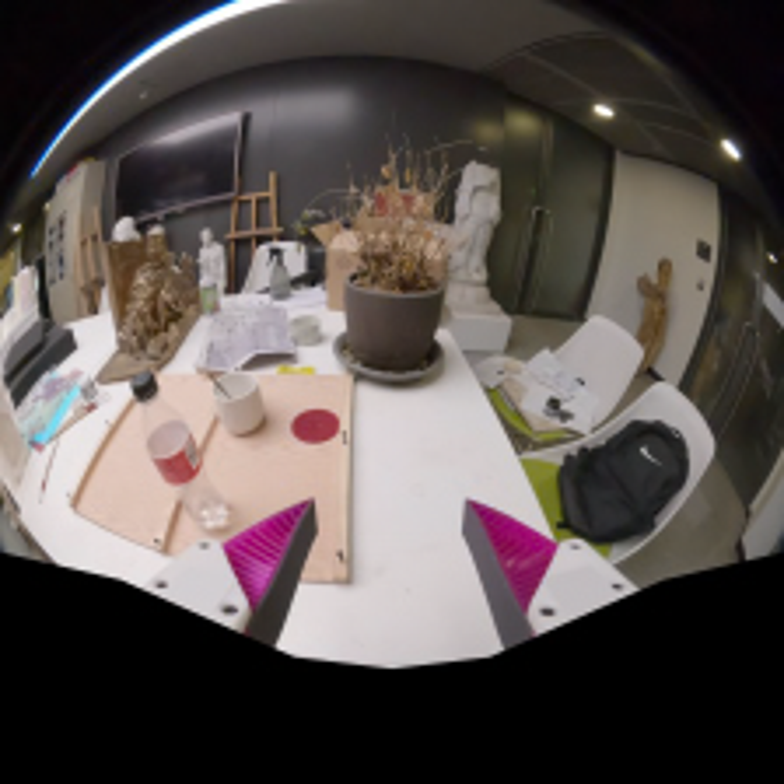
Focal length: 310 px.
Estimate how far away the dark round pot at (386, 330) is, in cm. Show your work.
Actual size ≈ 19.0 cm
Opposite edges: (348, 321), (435, 331)
Size in pixels = √((435 − 348)² + (331 − 321)²) = 88 px
Distance from the camera = focal length × actual size / size in pixels = 310 × 19.0 / 88 = 66.9 cm
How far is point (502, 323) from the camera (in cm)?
234.3
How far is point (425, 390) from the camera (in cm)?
67.9
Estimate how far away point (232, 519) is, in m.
0.369
